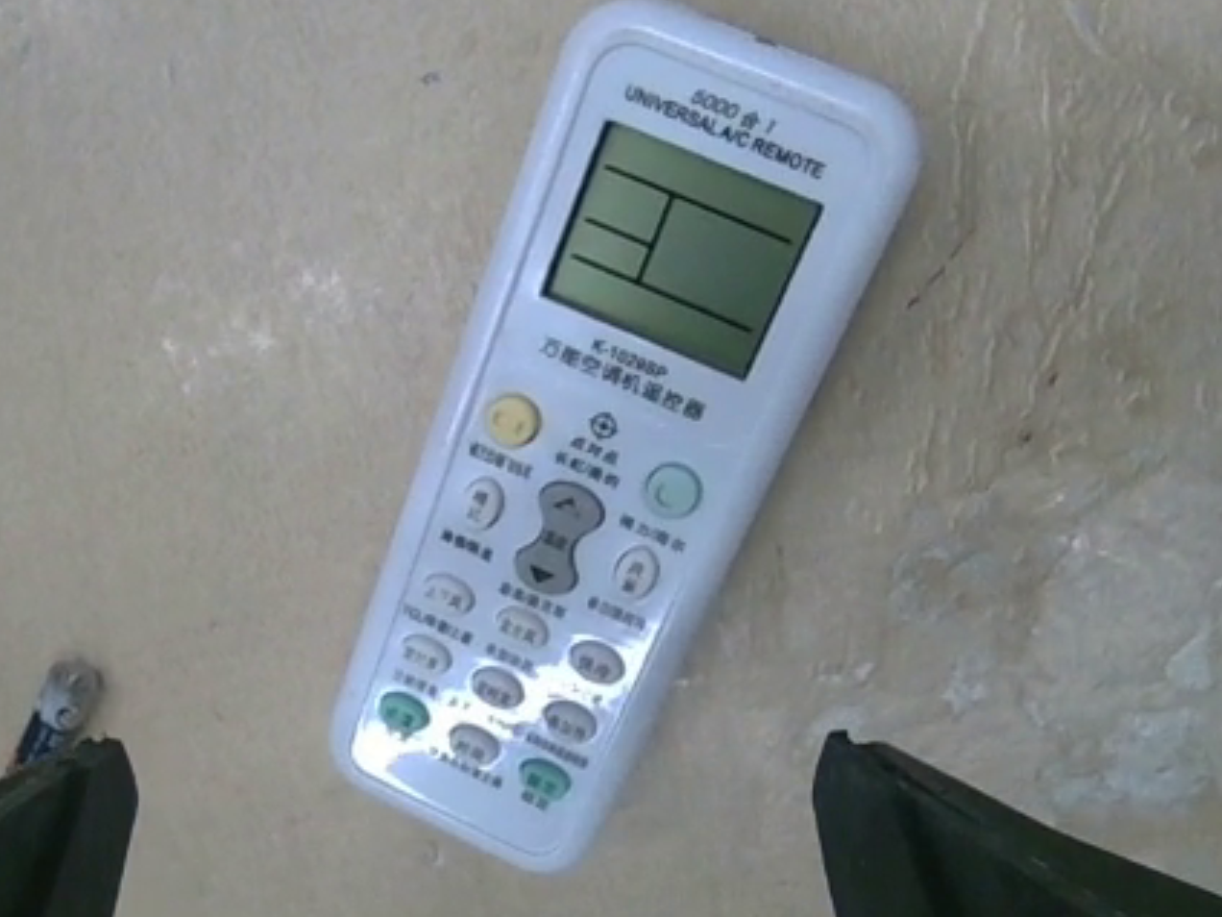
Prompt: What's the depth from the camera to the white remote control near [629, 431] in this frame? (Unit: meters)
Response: 0.18

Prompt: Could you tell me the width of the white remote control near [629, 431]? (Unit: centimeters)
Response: 5

